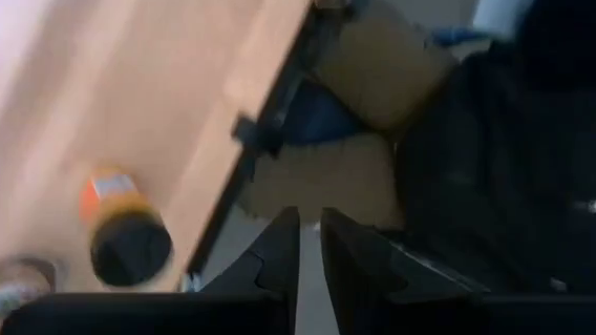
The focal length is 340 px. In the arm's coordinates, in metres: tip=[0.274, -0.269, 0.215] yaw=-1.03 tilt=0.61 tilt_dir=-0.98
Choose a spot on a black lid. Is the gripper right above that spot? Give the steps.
Black lid: at (126, 239)
Where the gripper would land: (136, 121)
Offset right in the image ≈ -0.038 m
Offset up in the image ≈ -0.046 m
Image right, in the arm's axes = (cos(yaw), sin(yaw)) = (cos(-1.03), sin(-1.03)) = (0.515, -0.857)
Image up, in the arm's axes = (-sin(yaw), cos(yaw)) = (0.857, 0.515)
Move = offset right * image right + offset up * image up = -0.038 * (0.515, -0.857) + (-0.046) * (0.857, 0.515) = (-0.059, 0.009) m
Goal = tip + move = (0.274, -0.269) + (-0.059, 0.009) = (0.215, -0.260) m
Length of the move = sqrt((-0.059)^2 + 0.009^2) = 0.060 m
Lined up (within 0.02 m)? 0.060 >= 0.02, so no
